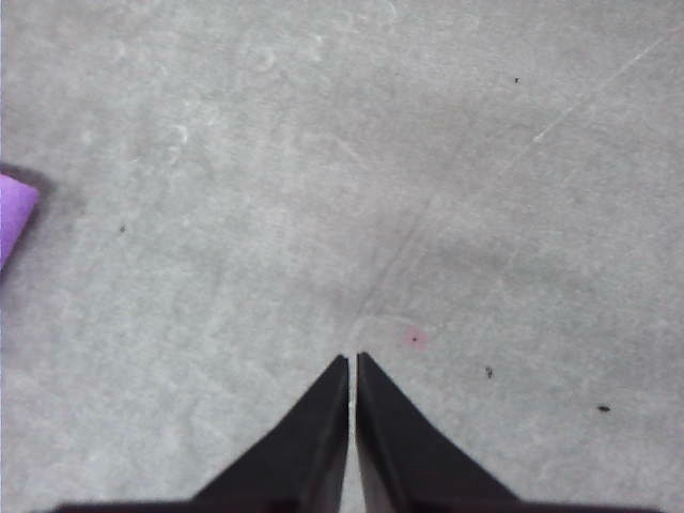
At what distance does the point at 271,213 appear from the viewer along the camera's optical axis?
0.806 ft

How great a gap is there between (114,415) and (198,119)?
0.153 meters

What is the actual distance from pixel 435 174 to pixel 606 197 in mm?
84

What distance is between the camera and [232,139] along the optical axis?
10.00 inches

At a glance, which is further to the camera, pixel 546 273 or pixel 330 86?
pixel 330 86

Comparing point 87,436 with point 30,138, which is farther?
point 30,138

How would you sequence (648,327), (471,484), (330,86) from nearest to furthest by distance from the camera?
(471,484) < (648,327) < (330,86)

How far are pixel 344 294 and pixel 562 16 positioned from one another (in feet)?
0.619

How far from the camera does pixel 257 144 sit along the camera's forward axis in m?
0.253

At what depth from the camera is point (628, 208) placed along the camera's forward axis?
0.238m

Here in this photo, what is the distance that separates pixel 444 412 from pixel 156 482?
13.6 cm

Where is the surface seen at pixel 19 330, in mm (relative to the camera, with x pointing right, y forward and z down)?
(-164, 240, 37)

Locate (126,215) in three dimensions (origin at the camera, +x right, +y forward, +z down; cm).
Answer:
(-11.5, 24.9, -2.0)

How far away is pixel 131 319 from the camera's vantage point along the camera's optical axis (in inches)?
9.39

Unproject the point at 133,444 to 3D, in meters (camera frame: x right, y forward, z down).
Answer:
(-0.102, 0.227, 0.088)

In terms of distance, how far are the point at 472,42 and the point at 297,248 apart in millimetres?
144

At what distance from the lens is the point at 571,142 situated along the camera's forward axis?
0.806 ft

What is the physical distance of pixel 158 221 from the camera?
24.7 centimetres

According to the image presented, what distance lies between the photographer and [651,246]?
23.4cm

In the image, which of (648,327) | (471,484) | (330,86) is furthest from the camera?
(330,86)

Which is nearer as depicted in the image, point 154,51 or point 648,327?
point 648,327

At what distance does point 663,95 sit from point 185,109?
0.815 feet

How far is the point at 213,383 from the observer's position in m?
0.231
